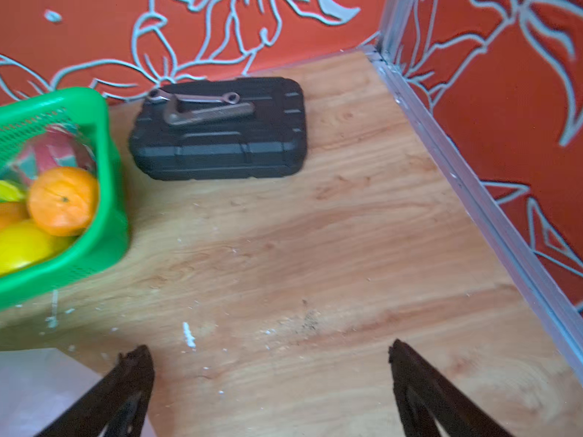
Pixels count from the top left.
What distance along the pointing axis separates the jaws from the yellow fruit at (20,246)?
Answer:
about 16.9 cm
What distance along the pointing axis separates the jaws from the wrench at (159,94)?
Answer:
about 33.7 cm
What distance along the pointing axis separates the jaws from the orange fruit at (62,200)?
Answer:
about 18.4 cm
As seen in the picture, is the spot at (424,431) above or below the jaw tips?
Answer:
below
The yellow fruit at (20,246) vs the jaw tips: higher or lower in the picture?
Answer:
higher
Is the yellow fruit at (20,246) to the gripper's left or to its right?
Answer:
left
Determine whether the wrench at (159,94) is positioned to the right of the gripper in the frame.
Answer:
no
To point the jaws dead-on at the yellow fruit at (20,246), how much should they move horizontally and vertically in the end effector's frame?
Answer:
left by 27.3 cm / down by 6.4 cm
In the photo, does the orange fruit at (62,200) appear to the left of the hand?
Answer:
yes
